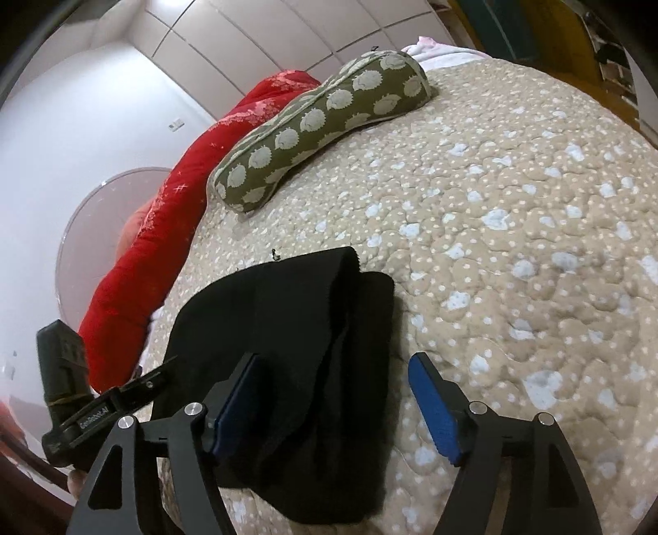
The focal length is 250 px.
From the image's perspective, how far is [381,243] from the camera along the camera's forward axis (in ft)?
0.56

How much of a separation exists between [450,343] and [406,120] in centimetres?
29.4

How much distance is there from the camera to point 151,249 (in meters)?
0.50

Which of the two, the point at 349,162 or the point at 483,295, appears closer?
the point at 483,295

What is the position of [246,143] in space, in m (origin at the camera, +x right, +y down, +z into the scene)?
(-0.138, -0.245, 0.350)

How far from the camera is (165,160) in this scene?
144.0cm

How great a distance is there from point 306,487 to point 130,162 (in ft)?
6.72

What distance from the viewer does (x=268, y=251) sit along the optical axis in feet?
0.92

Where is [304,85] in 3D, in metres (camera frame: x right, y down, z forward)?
(-0.130, -1.016, 0.940)

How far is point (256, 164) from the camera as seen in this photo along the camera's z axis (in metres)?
0.35

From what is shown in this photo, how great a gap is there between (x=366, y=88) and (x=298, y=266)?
0.939 feet

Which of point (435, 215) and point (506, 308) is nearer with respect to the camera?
point (506, 308)

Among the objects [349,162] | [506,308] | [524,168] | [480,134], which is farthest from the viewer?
[349,162]

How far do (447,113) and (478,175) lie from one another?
15.0 cm

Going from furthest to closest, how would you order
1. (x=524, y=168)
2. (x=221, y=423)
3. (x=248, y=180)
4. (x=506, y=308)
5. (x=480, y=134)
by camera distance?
(x=248, y=180)
(x=480, y=134)
(x=524, y=168)
(x=506, y=308)
(x=221, y=423)

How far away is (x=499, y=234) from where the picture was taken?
11.5 cm

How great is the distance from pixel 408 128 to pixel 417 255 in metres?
0.21

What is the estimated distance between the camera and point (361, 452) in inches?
3.85

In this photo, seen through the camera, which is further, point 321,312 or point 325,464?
point 321,312

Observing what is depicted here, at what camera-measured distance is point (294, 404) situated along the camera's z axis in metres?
0.11

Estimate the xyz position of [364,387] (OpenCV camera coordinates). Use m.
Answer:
(0.015, 0.044, 0.111)

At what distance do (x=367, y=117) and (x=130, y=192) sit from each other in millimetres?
1668

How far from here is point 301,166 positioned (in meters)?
0.39
